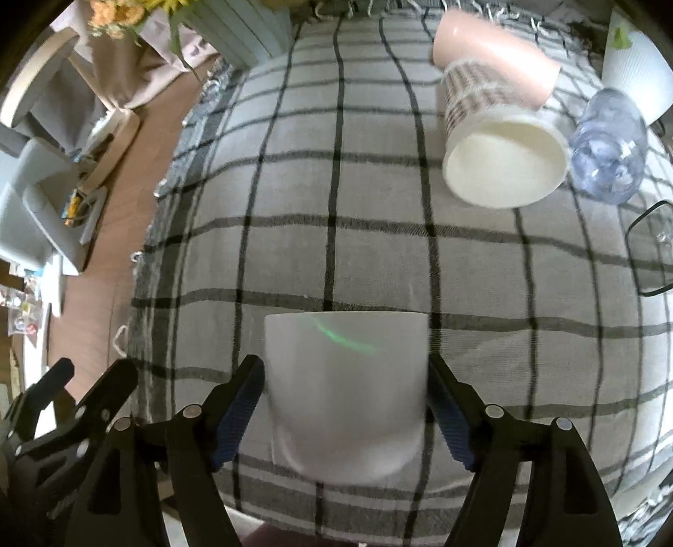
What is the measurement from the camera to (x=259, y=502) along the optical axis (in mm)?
118

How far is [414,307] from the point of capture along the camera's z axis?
0.134 metres

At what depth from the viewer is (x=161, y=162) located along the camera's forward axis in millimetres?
243

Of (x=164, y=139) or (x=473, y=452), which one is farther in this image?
(x=164, y=139)

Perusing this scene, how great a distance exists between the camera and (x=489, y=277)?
0.422 ft

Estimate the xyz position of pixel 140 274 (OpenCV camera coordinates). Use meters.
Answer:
(-0.177, -0.002, 0.191)

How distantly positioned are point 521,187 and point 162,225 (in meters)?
0.271

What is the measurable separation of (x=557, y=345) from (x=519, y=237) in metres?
0.068

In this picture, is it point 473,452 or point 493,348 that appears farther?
point 493,348

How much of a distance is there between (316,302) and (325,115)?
150 mm

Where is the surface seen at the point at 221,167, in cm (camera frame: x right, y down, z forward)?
(-9.7, -9.1, 19.6)

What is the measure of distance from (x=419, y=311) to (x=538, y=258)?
0.083m

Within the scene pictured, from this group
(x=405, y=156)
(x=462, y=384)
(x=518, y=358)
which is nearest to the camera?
(x=462, y=384)

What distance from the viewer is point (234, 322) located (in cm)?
15.5

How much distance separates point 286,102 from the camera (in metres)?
0.205

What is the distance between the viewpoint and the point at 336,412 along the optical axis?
0.079m

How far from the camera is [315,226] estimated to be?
16.0 cm

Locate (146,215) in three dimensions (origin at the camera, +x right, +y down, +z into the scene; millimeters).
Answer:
(-199, -64, 220)

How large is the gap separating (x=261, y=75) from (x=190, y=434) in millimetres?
337

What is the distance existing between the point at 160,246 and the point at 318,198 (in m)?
0.144

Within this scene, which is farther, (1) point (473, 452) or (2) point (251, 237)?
(2) point (251, 237)

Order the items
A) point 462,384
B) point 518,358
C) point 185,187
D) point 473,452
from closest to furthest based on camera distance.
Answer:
point 473,452, point 462,384, point 518,358, point 185,187

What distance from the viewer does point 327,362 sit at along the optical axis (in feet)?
0.269
